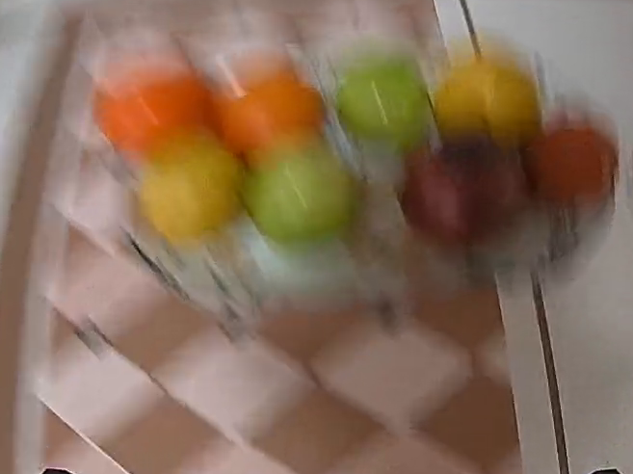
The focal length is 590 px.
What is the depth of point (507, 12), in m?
0.403
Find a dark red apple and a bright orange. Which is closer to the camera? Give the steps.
Dark red apple: pixel (465, 187), depth ≈ 26.5 cm
Bright orange: pixel (277, 109), depth ≈ 30.7 cm
Depths: 26.5 < 30.7
Closer to the camera: dark red apple
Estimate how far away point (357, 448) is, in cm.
29.1
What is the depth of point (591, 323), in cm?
30.7
